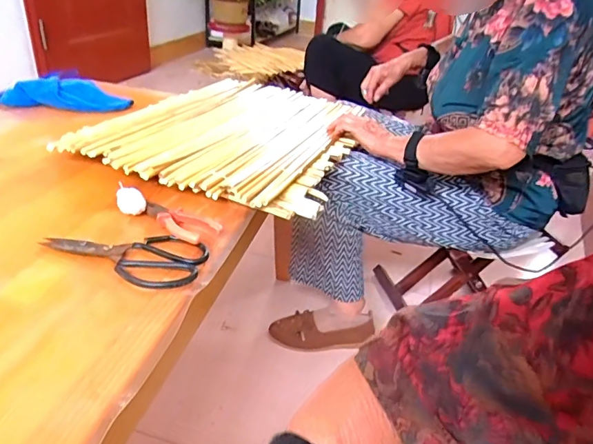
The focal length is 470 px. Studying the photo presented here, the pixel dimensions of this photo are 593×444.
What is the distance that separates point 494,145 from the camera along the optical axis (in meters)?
0.69

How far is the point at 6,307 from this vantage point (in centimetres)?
47.0

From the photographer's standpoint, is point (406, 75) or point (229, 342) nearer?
point (229, 342)

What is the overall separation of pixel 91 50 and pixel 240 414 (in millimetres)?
1848

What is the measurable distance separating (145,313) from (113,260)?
0.09 m

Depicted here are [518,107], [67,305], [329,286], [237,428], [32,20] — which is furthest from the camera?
[32,20]

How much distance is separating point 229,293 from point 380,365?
89.8 cm

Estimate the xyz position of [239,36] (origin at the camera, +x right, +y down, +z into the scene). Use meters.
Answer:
(-0.320, -1.041, 2.627)

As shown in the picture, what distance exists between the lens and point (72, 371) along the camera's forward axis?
414mm

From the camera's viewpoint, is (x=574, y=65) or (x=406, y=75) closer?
(x=574, y=65)

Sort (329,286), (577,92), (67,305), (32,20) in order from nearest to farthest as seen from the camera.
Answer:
(67,305) → (577,92) → (329,286) → (32,20)

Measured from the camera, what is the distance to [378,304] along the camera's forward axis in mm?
1158

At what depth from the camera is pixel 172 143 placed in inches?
29.96

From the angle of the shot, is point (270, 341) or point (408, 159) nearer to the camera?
point (408, 159)

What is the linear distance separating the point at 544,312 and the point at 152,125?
0.73 meters

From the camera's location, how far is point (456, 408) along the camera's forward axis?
9.99 inches

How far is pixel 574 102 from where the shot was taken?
753mm

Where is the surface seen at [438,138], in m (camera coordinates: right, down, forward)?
(0.223, -0.132, 0.733)

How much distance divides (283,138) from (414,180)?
0.25 metres

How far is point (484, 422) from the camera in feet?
0.82

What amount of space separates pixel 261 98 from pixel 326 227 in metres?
0.33

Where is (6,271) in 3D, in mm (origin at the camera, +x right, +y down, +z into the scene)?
(-319, 55, 513)

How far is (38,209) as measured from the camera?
633mm
